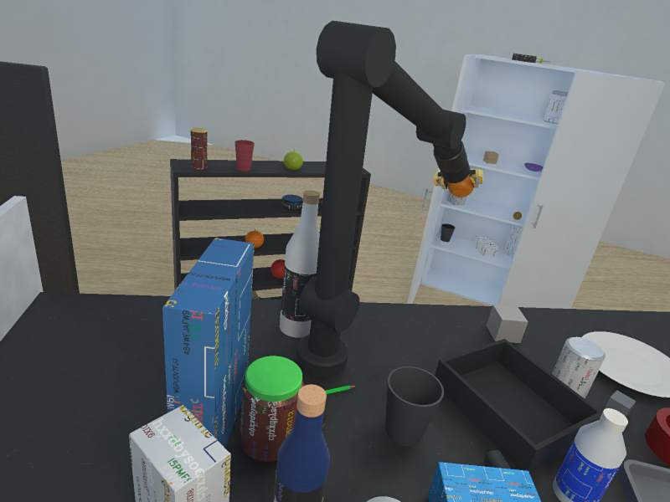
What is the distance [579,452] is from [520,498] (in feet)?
0.393

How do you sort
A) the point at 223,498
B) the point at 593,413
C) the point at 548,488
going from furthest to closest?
1. the point at 593,413
2. the point at 548,488
3. the point at 223,498

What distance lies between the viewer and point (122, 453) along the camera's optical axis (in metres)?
0.656

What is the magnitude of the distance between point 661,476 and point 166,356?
2.535 ft

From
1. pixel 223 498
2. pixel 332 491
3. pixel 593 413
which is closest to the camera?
pixel 223 498

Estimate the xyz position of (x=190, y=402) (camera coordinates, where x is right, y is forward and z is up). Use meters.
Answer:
(-0.179, 0.569, -0.187)

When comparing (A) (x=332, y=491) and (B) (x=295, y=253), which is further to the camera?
(B) (x=295, y=253)

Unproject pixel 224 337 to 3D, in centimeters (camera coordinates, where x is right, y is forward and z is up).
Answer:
(-13.7, 57.0, -10.7)

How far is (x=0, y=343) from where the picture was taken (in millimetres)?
823

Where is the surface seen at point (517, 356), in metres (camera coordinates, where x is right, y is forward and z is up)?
(0.360, 0.904, -0.208)

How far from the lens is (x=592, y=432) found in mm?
632

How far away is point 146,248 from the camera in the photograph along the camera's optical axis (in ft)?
8.762

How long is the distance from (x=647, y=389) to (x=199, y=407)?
867mm

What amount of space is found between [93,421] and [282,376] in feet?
1.015

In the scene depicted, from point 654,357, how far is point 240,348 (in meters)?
0.919

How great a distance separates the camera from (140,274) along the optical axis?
2.413m

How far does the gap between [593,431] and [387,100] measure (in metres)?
0.569

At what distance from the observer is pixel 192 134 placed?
4.944 ft

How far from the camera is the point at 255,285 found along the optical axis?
1.837 metres

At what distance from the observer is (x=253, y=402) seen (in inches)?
24.60

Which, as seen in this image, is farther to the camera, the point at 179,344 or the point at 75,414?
the point at 75,414

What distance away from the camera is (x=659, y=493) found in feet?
2.320
